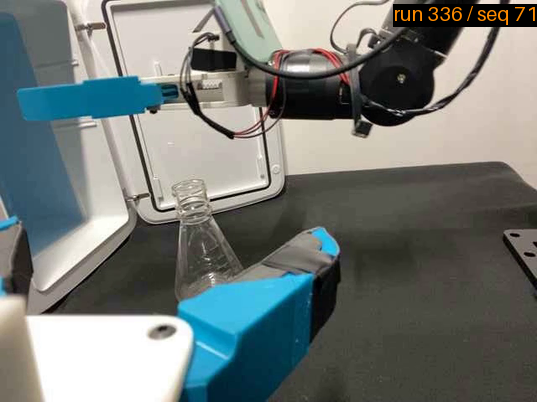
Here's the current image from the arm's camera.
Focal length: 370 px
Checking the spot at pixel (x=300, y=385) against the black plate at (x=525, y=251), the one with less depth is the spot at pixel (x=300, y=385).
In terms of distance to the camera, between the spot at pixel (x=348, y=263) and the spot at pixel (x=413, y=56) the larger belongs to the spot at pixel (x=348, y=263).
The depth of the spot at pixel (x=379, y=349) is 31.7 cm.
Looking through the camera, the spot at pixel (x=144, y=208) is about 61.9 cm away.
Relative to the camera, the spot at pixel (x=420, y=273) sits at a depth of 40.9 cm.
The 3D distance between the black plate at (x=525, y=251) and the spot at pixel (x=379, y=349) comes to 21.3 cm.
